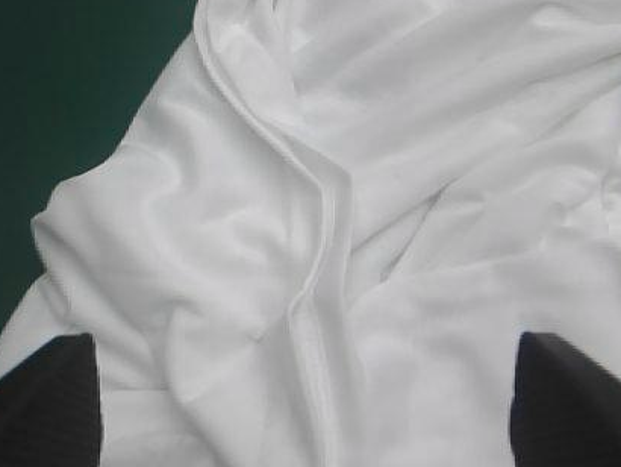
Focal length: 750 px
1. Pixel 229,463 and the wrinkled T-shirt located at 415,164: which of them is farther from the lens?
The wrinkled T-shirt located at 415,164.
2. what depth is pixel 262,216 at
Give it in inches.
Roughly 12.6 inches.
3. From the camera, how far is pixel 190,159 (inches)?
Roughly 13.0 inches.
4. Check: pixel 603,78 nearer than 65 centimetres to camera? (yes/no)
Yes.
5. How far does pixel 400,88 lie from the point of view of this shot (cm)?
Roughly 35.1 centimetres.
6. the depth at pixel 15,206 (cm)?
Roughly 34.2 centimetres.
